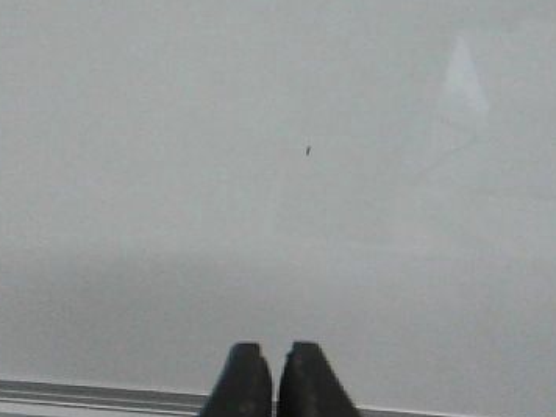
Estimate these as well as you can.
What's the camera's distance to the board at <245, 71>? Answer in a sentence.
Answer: Measured from the camera, the board at <245, 71> is 0.211 metres away.
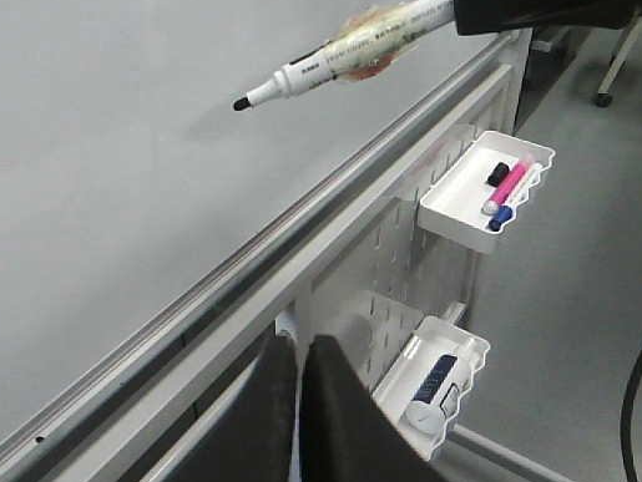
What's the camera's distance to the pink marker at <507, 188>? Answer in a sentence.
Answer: Measured from the camera, the pink marker at <507, 188> is 0.663 metres away.
